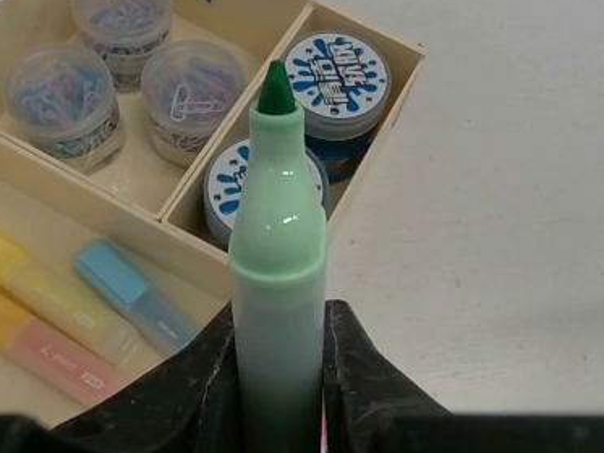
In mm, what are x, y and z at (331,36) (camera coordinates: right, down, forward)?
(17, -109, 366)

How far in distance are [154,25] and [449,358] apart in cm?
26.6

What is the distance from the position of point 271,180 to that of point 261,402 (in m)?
0.039

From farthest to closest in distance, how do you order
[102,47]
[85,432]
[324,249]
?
[102,47], [324,249], [85,432]

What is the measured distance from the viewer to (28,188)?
36.7 cm

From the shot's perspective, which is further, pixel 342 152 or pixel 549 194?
pixel 549 194

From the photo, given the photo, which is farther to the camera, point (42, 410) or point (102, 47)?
point (102, 47)

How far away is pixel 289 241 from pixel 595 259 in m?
0.374

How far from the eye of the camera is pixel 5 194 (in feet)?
1.244

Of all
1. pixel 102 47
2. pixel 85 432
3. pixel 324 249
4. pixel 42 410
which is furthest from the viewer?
pixel 102 47

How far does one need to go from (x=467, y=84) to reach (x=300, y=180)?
39.5 centimetres

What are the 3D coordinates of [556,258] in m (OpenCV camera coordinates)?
(0.164, 0.020, 0.406)

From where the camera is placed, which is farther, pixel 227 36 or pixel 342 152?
pixel 227 36

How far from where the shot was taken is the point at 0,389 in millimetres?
337

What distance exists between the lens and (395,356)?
370 millimetres

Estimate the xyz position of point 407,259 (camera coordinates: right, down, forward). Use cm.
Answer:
(6.6, 2.1, 39.5)

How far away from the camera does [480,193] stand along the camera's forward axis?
0.420 metres

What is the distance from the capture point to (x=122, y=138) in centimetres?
39.4

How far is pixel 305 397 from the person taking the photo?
0.288 feet

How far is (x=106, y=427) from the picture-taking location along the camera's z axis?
0.075m

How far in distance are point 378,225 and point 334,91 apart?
95mm

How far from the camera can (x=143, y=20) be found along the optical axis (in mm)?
387

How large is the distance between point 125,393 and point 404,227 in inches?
13.07
